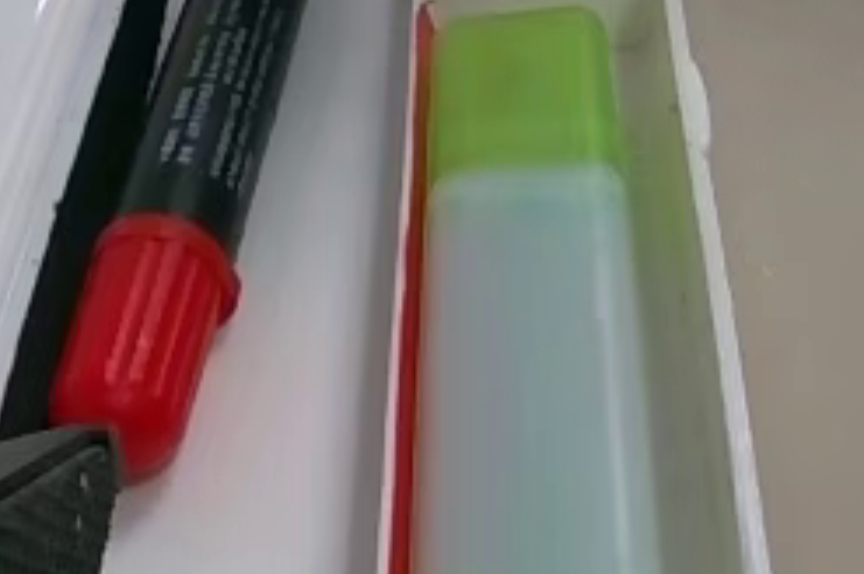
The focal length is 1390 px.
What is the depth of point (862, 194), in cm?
19.5
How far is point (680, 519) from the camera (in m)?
0.157
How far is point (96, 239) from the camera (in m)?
0.184
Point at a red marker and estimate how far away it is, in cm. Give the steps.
Location: (159, 302)
Endpoints: (140, 145), (255, 187)
Size in the image = sqrt((255 - 140)^2 + (187 - 145)^2) = 122 px
Real size ≈ 1.6 cm
Distance = focal length * real size / size in the image = 1390 * 1.6 / 122 = 18.2 cm
